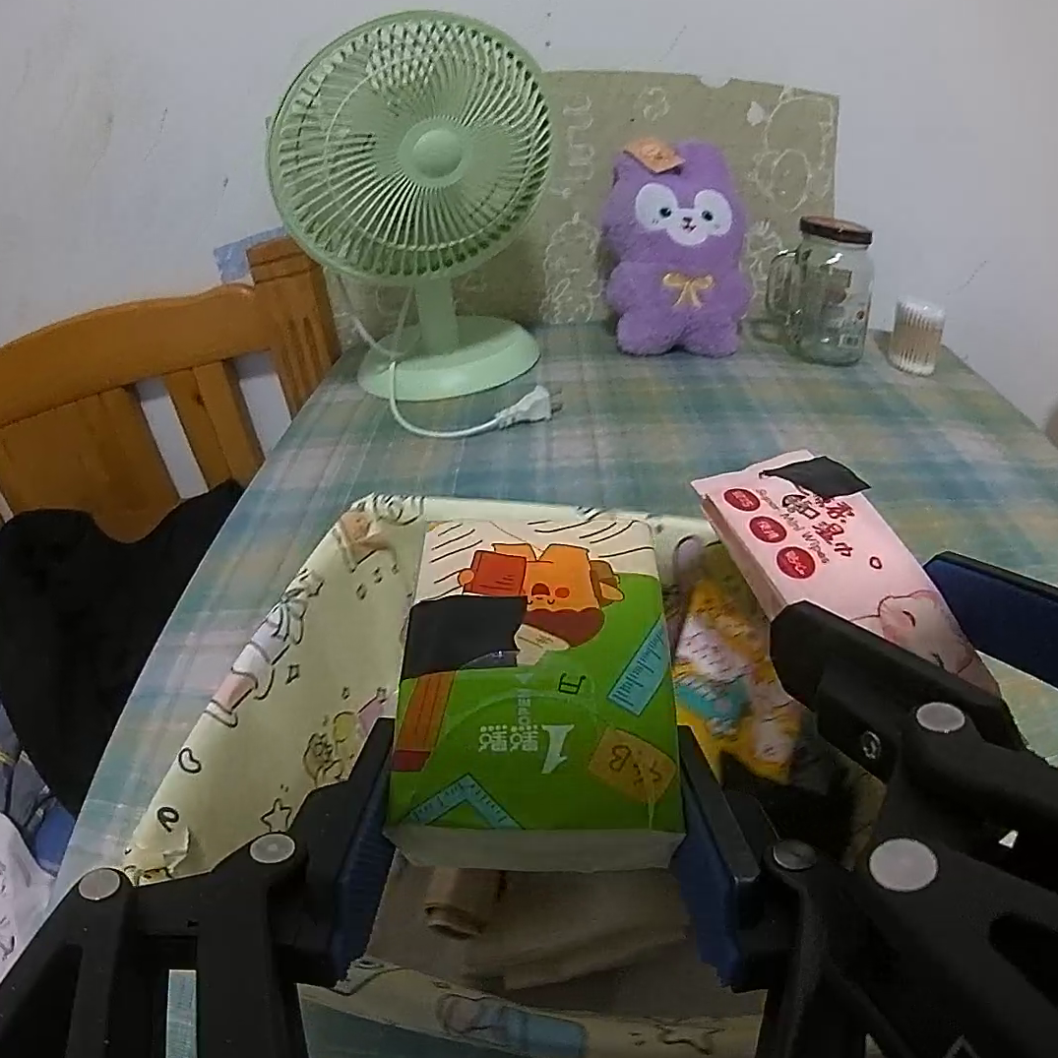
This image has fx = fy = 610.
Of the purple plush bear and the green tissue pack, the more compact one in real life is the green tissue pack.
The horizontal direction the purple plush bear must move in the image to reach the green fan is left.
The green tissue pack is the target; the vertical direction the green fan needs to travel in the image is down.
